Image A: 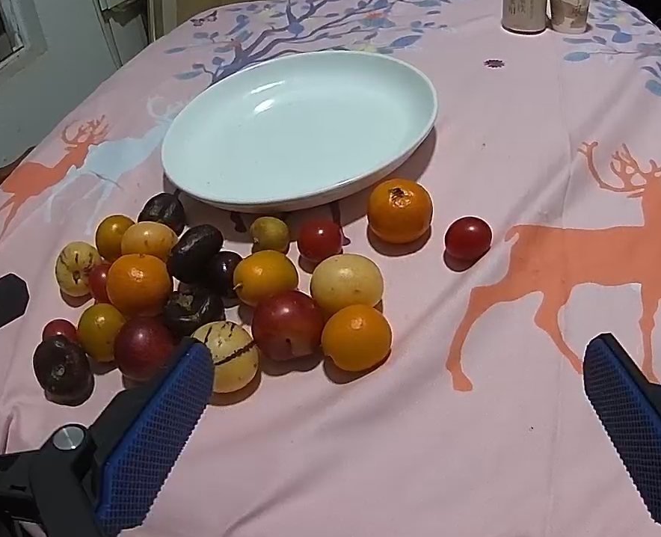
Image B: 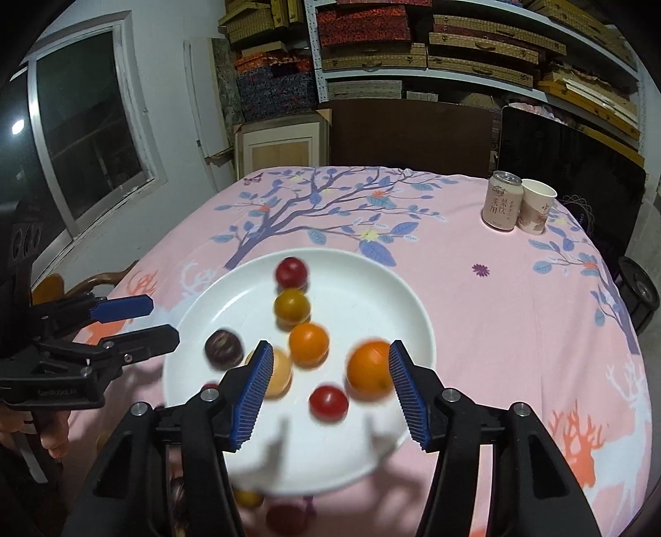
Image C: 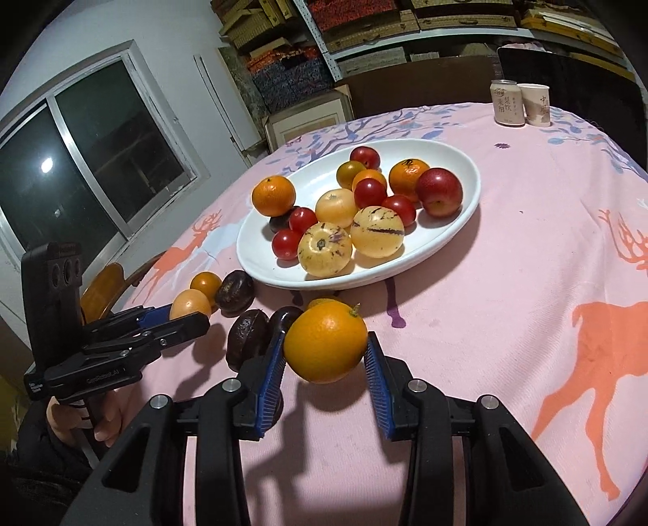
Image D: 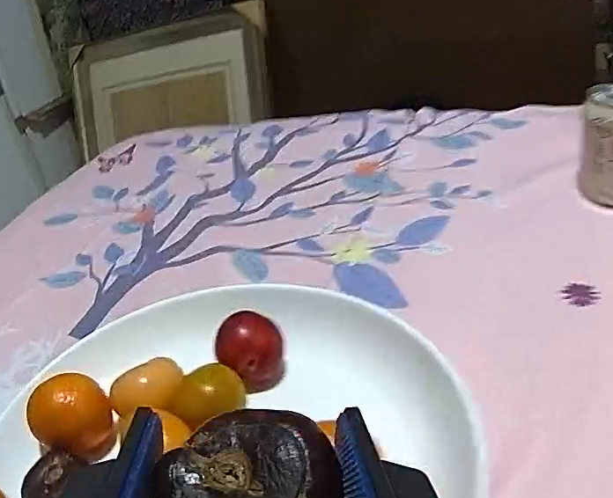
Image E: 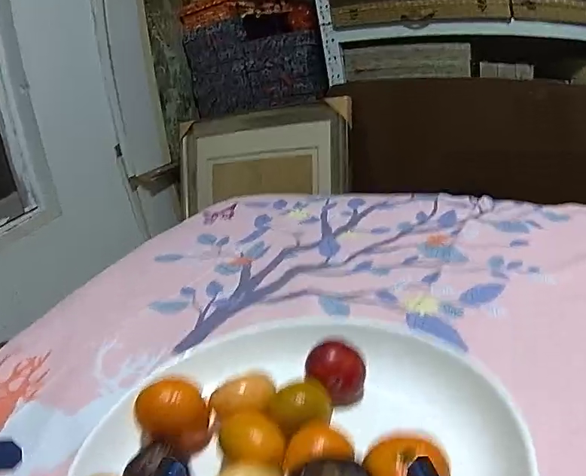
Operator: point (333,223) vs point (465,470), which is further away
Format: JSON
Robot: {"value": "point (333,223)"}
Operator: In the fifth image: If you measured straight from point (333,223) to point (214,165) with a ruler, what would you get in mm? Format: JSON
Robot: {"value_mm": 1090}
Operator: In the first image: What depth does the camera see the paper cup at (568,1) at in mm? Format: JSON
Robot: {"value_mm": 498}
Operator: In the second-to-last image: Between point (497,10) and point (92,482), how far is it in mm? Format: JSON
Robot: {"value_mm": 1314}
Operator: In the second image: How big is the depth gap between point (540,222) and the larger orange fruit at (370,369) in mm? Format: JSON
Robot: {"value_mm": 144}
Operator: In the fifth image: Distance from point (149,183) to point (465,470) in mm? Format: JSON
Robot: {"value_mm": 1627}
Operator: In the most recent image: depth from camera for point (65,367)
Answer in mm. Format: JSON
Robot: {"value_mm": 376}
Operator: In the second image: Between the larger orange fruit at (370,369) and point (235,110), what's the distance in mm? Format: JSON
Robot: {"value_mm": 1798}
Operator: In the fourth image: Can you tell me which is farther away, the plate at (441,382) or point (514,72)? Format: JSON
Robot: {"value": "point (514,72)"}
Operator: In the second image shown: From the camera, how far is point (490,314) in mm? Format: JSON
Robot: {"value_mm": 246}
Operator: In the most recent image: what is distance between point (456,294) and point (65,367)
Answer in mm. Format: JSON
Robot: {"value_mm": 365}
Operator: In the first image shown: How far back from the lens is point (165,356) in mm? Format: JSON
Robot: {"value_mm": 254}
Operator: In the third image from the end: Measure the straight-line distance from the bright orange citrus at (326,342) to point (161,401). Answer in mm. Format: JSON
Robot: {"value_mm": 71}
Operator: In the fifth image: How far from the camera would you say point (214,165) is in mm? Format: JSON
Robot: {"value_mm": 1627}
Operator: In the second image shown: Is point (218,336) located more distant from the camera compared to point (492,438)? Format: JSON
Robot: {"value": true}
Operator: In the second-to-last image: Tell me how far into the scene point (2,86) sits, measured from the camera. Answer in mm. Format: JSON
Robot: {"value_mm": 1368}
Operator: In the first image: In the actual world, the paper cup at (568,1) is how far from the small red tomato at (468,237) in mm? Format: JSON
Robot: {"value_mm": 473}
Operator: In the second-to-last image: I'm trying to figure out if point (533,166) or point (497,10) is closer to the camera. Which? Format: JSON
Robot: {"value": "point (533,166)"}
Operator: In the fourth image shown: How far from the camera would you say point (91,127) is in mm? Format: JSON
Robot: {"value_mm": 1558}
